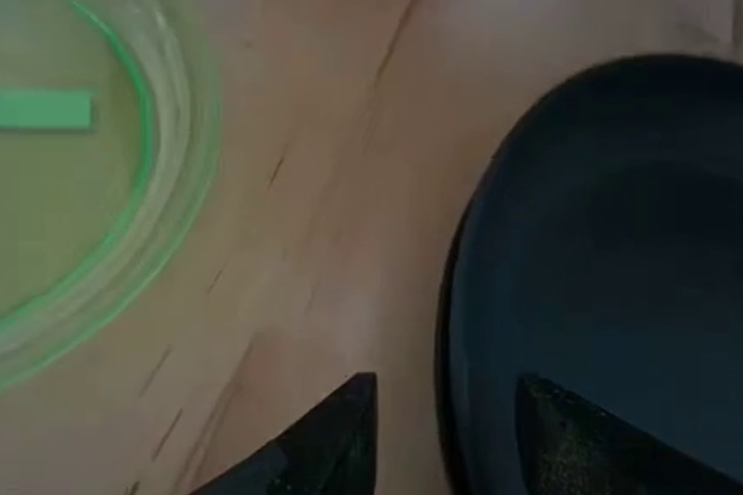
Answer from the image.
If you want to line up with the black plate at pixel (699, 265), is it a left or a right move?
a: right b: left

a

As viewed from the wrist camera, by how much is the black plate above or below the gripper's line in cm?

0.6 cm up

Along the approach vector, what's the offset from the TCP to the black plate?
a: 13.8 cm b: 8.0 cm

b

